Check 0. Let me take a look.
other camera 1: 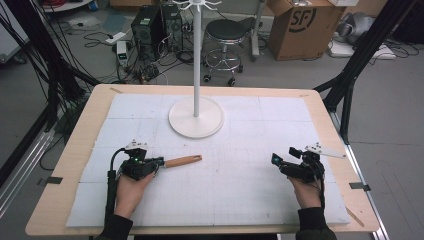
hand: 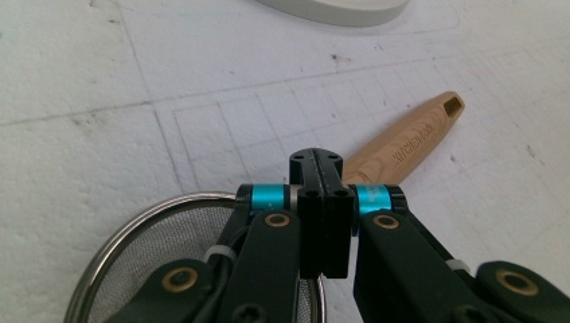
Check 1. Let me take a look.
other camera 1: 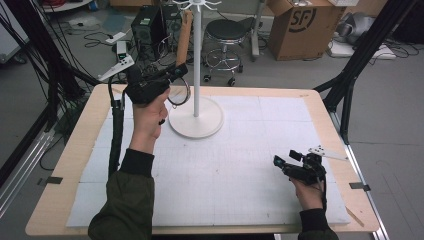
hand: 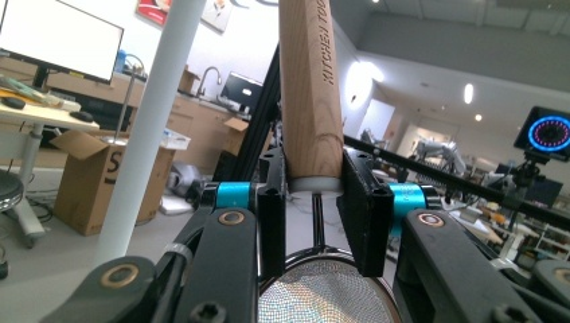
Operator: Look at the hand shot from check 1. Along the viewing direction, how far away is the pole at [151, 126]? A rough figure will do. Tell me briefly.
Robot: Its depth is about 18 cm.
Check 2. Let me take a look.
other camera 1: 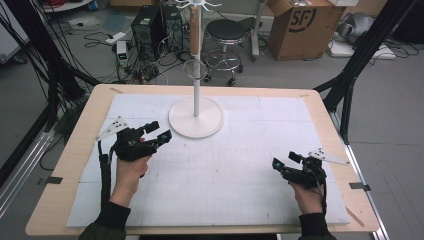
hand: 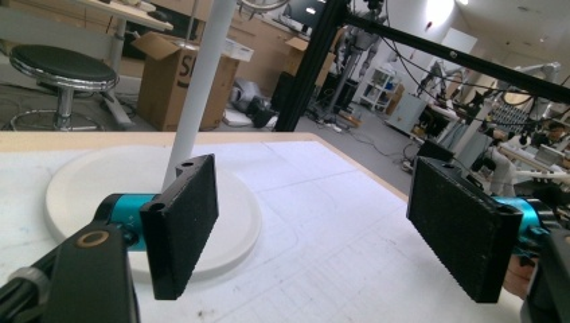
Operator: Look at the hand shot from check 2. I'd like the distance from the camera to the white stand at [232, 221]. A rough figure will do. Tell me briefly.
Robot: Roughly 31 cm from the viewpoint.
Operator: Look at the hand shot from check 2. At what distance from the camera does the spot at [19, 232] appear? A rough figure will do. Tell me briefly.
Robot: The spot at [19, 232] sits about 22 cm away.
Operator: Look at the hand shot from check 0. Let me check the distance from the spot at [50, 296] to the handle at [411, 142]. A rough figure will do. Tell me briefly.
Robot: They're about 14 cm apart.
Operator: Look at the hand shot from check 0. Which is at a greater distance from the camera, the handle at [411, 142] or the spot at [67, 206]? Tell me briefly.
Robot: The handle at [411, 142] is more distant.
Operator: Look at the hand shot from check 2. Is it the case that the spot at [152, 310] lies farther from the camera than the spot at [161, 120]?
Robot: No.
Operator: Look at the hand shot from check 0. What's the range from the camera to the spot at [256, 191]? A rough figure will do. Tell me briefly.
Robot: About 8 cm from the camera.
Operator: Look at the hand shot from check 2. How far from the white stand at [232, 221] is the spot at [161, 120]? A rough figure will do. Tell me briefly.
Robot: 159 cm
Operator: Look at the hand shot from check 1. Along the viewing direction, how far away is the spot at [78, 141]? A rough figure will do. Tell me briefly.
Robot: I'd say 145 cm.
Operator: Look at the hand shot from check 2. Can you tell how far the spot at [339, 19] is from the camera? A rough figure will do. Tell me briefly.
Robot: Depth: 133 cm.
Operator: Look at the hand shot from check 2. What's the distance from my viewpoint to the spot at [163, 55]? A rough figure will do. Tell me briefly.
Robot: It's 153 cm away.
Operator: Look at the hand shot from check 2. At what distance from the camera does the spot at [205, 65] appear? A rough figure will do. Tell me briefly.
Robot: Roughly 26 cm.
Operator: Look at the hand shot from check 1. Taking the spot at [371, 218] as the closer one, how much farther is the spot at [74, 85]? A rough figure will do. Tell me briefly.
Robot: I'd say 191 cm.
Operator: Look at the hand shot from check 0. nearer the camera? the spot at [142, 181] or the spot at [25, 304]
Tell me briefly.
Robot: Looks like the spot at [25, 304].
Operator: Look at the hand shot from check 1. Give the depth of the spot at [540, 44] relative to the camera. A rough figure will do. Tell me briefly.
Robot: I'd estimate 438 cm.
